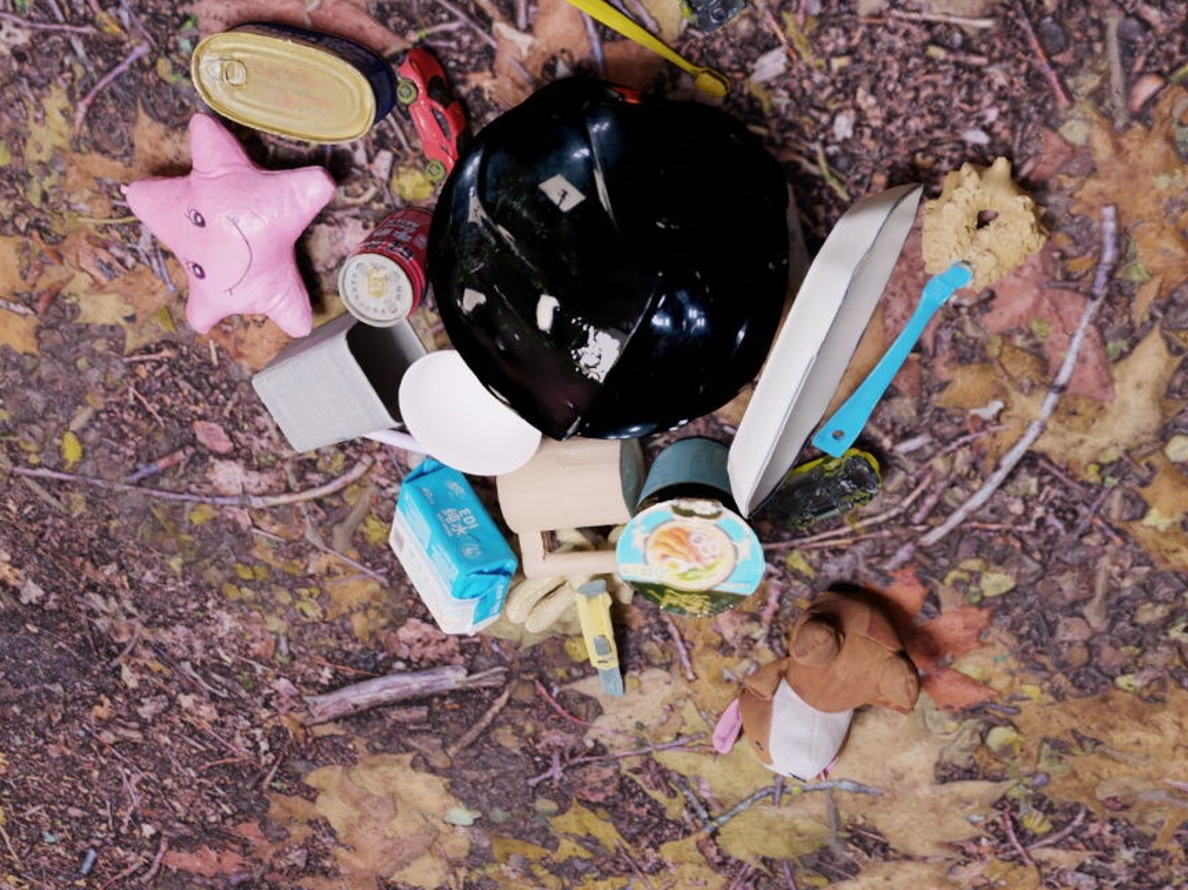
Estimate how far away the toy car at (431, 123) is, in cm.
93.6
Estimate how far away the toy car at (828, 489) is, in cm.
101.2
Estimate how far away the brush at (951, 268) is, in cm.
91.1
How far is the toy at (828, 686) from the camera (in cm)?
107.1
